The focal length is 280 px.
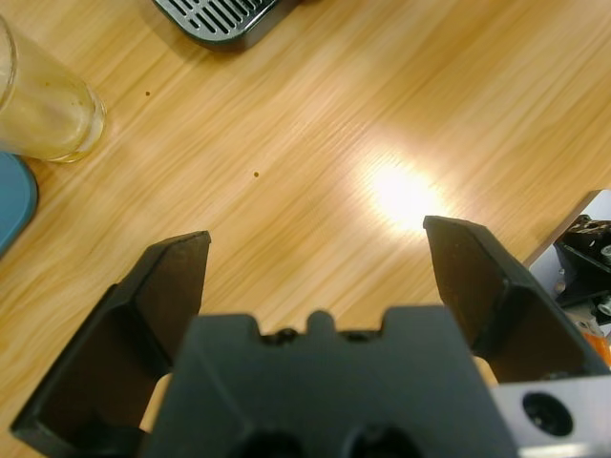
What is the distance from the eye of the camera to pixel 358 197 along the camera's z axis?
0.233 m

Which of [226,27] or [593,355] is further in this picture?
[226,27]

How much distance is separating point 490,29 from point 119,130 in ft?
1.003

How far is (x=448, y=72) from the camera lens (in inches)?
9.02

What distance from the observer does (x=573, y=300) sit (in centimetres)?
23.7

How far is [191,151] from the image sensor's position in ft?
0.713

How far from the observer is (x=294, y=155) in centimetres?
22.4

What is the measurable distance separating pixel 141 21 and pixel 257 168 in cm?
13.5

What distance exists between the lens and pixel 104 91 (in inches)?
8.16

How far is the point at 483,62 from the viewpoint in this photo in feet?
0.758

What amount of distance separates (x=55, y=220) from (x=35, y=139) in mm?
75

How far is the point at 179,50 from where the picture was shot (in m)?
0.209

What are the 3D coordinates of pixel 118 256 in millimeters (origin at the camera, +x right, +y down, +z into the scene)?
(-150, 7, 220)

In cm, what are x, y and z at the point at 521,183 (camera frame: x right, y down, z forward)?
(18.1, -5.5, 24.4)

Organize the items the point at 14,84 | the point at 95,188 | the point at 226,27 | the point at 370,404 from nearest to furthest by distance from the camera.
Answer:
the point at 370,404, the point at 14,84, the point at 226,27, the point at 95,188

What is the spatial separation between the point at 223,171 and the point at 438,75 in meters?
0.189

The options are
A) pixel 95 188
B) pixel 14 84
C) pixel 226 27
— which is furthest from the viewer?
pixel 95 188

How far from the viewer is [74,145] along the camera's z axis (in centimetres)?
19.2

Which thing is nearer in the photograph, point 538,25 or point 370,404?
point 370,404

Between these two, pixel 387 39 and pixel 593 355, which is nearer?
pixel 593 355

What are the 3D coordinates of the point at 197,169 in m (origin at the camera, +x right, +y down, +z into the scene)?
(-0.089, -0.060, 0.219)

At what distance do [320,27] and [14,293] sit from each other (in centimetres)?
31.5
